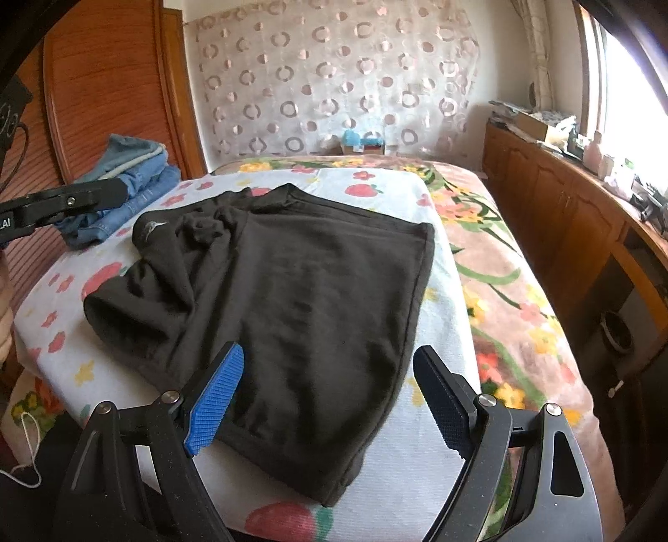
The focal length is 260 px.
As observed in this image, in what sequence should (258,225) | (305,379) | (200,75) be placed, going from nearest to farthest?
(305,379), (258,225), (200,75)

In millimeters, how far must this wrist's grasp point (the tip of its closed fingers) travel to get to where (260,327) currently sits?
60

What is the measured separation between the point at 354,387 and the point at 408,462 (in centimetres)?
5.3

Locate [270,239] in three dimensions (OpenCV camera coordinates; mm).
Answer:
(-57, -38, 256)

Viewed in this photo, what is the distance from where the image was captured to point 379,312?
17.5cm

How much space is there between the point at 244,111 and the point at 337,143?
83.5cm

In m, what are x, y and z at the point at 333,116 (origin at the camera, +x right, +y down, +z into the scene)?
(0.056, -1.253, 1.737)

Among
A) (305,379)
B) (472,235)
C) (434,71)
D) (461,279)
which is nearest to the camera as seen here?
(305,379)

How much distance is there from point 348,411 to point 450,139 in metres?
2.115

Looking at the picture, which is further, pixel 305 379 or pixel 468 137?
pixel 468 137

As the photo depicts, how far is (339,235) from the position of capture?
0.244 metres

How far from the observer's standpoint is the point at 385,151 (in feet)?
6.041

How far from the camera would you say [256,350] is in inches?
6.02

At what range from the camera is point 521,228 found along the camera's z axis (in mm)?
1232

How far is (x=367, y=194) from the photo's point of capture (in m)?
0.336

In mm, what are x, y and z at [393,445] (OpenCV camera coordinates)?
(35, 89, 111)

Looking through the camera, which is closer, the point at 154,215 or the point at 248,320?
the point at 248,320

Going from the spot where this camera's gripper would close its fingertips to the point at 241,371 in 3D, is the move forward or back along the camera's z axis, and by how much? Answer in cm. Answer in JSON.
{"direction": "back", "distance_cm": 2.0}

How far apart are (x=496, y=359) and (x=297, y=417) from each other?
0.436 metres

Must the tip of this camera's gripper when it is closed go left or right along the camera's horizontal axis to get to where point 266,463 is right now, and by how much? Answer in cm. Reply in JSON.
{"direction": "left", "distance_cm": 3.0}

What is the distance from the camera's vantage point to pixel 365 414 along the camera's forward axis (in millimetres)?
117

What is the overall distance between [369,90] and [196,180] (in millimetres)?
1716

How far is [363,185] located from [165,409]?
362mm

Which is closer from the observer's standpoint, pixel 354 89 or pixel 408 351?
pixel 408 351

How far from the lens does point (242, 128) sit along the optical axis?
1.859 m

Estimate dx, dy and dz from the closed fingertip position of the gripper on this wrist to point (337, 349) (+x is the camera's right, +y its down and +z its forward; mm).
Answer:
(6, 8, 24)

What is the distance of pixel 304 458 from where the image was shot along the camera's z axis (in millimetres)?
100
